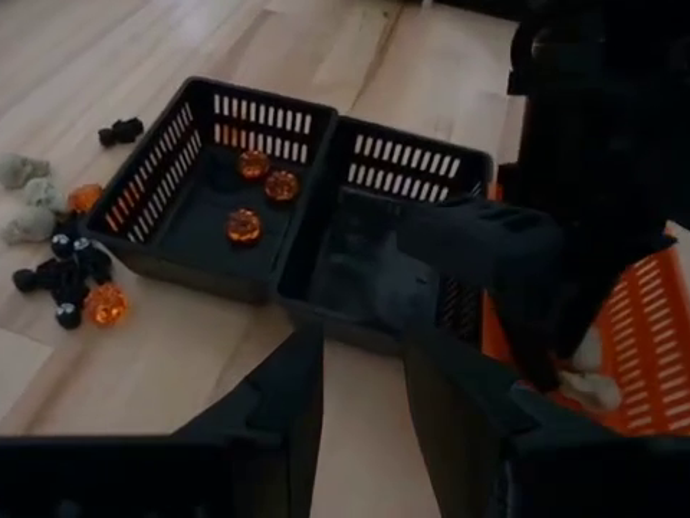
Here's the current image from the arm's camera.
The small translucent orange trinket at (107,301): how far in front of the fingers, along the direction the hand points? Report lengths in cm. 15.4 centimeters
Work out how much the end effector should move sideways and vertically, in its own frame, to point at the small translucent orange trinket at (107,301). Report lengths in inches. 5.6 inches to the left; 2.4 inches down
